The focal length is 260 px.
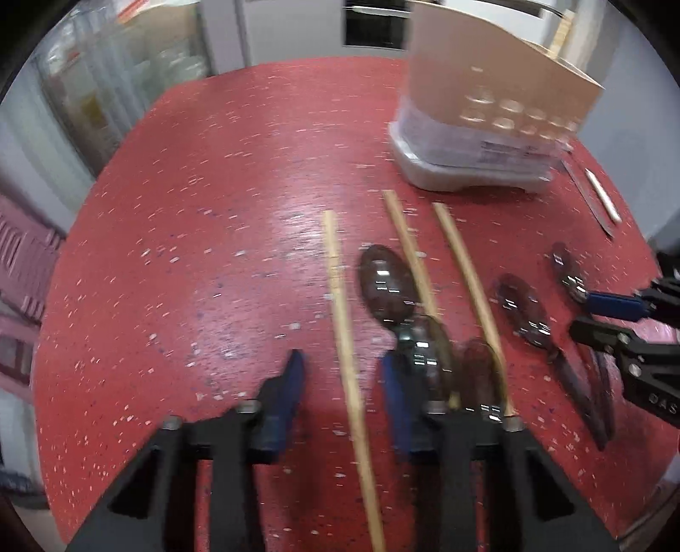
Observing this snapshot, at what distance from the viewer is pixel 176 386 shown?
162 mm

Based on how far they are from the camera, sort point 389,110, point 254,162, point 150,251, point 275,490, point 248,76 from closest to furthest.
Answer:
point 275,490
point 150,251
point 254,162
point 389,110
point 248,76

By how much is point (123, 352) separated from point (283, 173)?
241mm

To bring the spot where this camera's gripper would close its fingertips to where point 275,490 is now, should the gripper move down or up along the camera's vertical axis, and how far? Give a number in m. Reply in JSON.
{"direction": "down", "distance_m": 0.100}

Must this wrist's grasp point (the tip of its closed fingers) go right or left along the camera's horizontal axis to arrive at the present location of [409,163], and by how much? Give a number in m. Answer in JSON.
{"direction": "right", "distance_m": 0.061}

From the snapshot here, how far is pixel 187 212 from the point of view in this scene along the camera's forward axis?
23.2 cm

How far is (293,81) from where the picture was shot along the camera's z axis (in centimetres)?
37.2

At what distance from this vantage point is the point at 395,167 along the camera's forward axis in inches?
10.11

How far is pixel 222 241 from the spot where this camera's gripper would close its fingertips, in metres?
0.159

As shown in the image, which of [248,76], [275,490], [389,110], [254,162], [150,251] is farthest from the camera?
[248,76]

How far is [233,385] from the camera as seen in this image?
166 millimetres

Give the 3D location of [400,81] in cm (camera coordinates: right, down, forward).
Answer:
(10.9, -39.6, 37.2)

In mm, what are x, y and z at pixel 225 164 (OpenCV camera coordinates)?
(-141, -151, 265)

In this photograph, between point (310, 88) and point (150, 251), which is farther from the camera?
point (310, 88)

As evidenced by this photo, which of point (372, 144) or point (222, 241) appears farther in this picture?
point (372, 144)

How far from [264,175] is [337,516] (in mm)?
312

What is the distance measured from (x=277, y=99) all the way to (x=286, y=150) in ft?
0.545

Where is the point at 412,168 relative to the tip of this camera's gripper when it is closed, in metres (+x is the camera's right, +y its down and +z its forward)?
(0.064, -0.147, 0.087)

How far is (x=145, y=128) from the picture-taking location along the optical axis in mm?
335

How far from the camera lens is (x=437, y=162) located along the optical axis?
209mm

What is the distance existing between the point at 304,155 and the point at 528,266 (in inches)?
10.40

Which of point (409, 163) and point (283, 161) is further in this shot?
point (283, 161)

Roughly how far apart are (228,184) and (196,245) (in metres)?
0.080

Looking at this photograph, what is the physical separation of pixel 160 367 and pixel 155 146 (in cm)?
36.7

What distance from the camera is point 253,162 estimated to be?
0.865 feet

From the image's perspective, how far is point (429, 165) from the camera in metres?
0.213

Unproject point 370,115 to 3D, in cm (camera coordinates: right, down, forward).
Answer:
(3.8, -24.7, 30.9)
